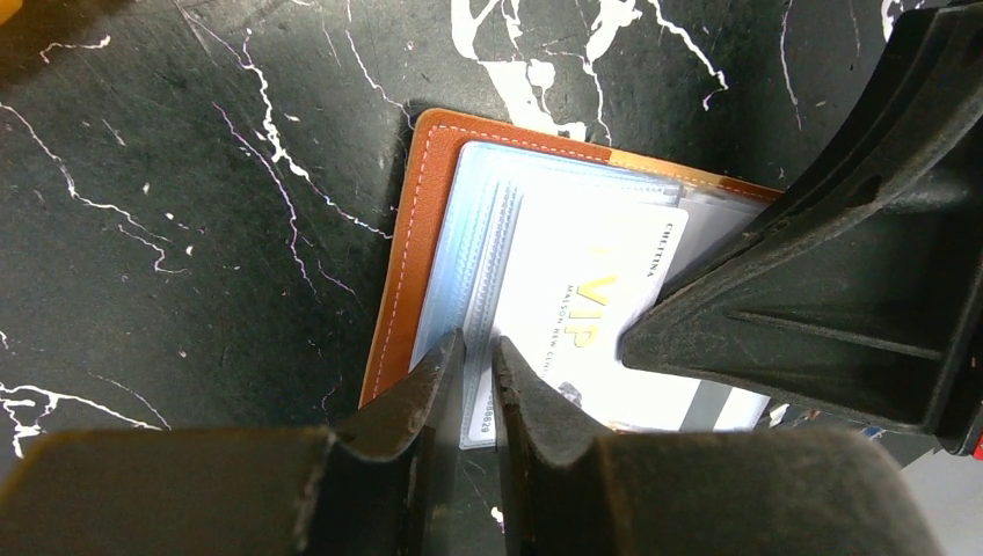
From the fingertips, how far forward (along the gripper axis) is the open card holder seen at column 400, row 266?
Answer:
0.012 m from the fingertips.
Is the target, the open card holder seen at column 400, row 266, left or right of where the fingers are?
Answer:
Should be left.
